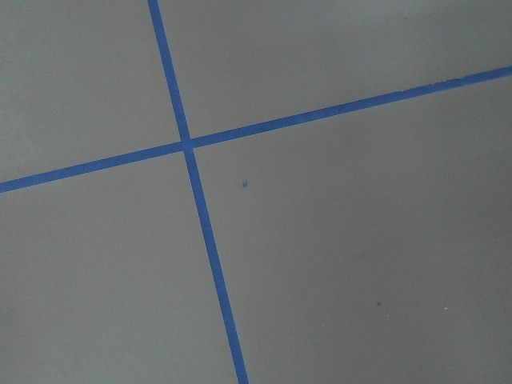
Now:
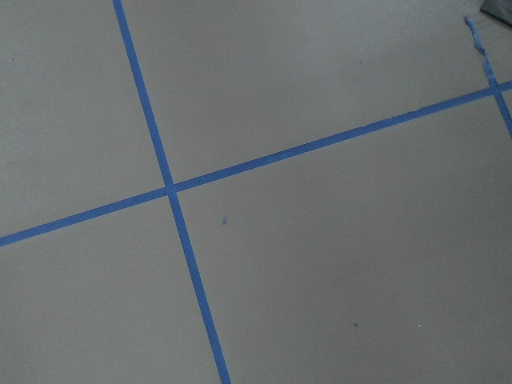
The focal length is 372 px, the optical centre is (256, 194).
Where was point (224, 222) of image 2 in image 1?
[244, 185]
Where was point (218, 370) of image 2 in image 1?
[229, 342]
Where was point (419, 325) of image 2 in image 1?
[446, 308]
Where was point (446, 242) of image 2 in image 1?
[482, 223]
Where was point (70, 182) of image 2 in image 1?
[73, 127]
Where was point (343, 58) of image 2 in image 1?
[390, 10]
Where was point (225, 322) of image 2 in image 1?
[239, 292]
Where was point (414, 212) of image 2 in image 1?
[452, 188]
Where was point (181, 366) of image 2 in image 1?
[189, 337]
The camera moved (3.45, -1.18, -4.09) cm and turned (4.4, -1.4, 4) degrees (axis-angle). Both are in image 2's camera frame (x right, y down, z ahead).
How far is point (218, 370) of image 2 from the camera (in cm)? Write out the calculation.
Same point in image 1: (229, 342)
Lens distortion: small
Without the rotation = (229, 342) rotated by (-4.4, 1.4, -4) degrees = (249, 377)
Shift in x = 249 - 218 = 31 px
Pixels from centre = 249 - 256 = -7 px
Depth = (focal length * move right - pixels from centre * move ahead) / shift = (372 * 3.45 - (-7) * (-4.09)) / 31 = (1283.4 - 28.63) / 31 = 1254.77 / 31 = 40.5 cm
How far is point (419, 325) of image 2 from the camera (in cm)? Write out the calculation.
Same point in image 1: (446, 308)
Lens distortion: small
Without the rotation = (446, 308) rotated by (-4.4, 1.4, -4) degrees = (472, 327)
Shift in x = 472 - 419 = 53 px
Pixels from centre = 472 - 256 = 216 px
Depth = (focal length * move right - pixels from centre * move ahead) / shift = (372 * 3.45 - 216 * (-4.09)) / 53 = (1283.4 - (-883.44)) / 53 = 2166.84 / 53 = 40.9 cm
